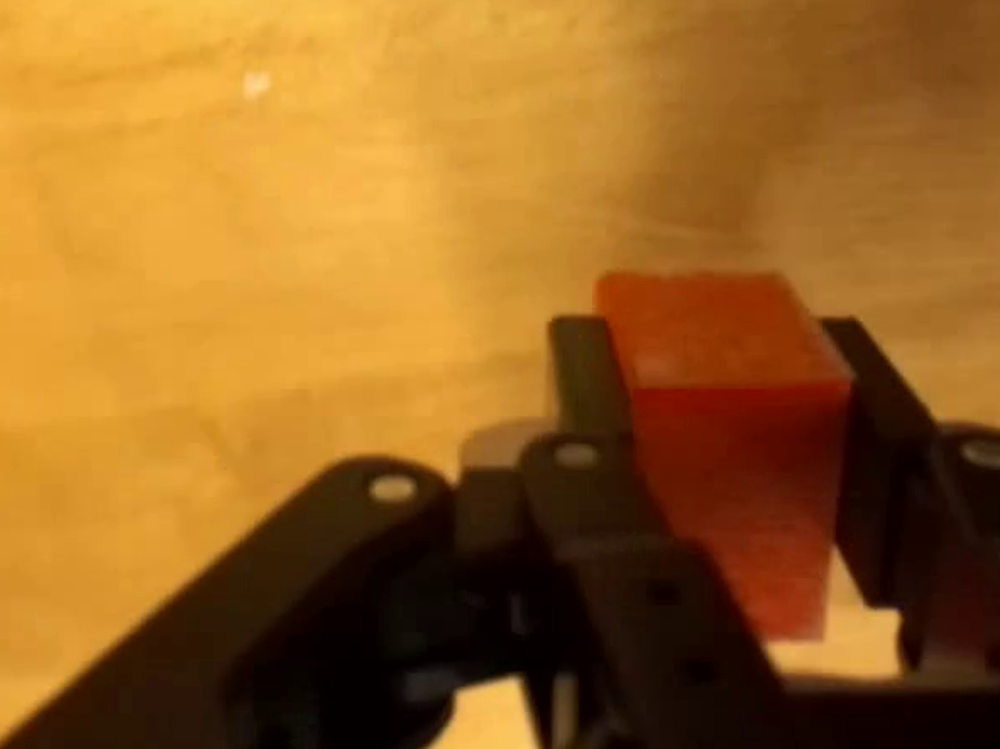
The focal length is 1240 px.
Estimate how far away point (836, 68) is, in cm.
22.0
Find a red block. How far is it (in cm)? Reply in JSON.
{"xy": [743, 467], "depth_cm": 14.7}
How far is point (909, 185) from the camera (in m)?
0.23
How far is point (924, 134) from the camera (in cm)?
22.3
